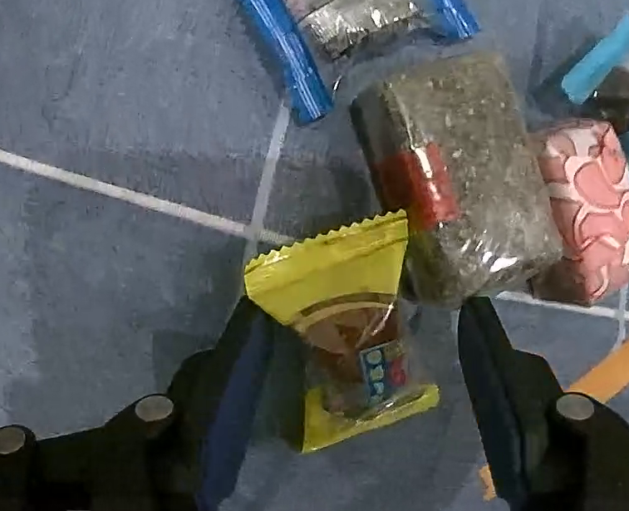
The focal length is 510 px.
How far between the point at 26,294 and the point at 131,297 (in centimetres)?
3.1

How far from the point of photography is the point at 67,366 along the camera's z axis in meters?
0.127

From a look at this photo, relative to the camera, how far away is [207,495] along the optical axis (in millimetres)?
69

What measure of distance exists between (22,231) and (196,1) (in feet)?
0.263

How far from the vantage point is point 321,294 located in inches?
4.45

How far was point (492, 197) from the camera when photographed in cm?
11.7

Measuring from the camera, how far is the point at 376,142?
126 millimetres

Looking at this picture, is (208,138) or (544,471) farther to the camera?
(208,138)

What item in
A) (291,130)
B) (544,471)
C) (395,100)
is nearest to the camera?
(544,471)

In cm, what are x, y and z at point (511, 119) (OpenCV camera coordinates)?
(4.9, -3.3, 11.7)

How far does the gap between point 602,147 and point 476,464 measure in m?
0.103

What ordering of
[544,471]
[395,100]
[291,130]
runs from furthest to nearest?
[291,130] → [395,100] → [544,471]

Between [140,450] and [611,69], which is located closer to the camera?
[140,450]

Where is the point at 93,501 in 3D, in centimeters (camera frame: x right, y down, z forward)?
(-3.0, 3.4, 5.9)

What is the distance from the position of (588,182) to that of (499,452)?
0.263ft

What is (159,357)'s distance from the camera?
131 mm

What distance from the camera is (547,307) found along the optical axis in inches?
5.82

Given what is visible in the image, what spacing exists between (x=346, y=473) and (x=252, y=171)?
0.292 feet

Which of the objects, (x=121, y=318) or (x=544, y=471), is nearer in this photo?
(x=544, y=471)

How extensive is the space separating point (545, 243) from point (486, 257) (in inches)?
0.69

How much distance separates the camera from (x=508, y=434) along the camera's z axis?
0.242 ft

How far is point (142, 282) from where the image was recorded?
0.425 feet

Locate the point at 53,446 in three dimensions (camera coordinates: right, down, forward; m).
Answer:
(-0.044, 0.033, 0.075)
